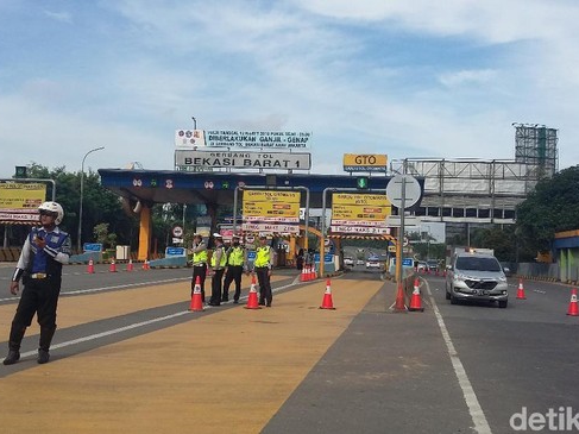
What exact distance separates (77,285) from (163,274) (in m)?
12.7

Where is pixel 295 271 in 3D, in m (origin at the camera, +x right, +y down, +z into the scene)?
(0.40, 3.72, 51.72)

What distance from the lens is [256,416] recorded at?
7.03m

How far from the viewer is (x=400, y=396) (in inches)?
320

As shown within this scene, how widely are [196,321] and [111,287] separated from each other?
34.9 feet

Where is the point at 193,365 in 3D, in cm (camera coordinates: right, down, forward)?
(-124, 191, 971)

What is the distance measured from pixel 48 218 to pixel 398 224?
10.8 m

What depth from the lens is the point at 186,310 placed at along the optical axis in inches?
687

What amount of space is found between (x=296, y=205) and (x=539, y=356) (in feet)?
106

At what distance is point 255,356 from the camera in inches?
422

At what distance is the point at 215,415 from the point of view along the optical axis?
7.01 metres

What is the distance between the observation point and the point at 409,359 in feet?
35.5

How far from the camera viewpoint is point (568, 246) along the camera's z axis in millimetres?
64663

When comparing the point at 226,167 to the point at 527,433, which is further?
the point at 226,167

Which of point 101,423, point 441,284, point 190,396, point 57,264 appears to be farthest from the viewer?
point 441,284

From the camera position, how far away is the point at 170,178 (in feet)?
164

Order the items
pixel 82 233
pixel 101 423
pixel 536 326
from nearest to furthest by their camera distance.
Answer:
pixel 101 423, pixel 536 326, pixel 82 233

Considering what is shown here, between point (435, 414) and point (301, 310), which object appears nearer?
point (435, 414)

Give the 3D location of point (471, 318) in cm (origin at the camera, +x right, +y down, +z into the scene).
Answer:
(436, 243, 1844)

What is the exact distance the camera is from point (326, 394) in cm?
813

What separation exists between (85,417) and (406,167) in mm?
55463

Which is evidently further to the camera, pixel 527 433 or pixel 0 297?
pixel 0 297

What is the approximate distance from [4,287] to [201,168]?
3019cm
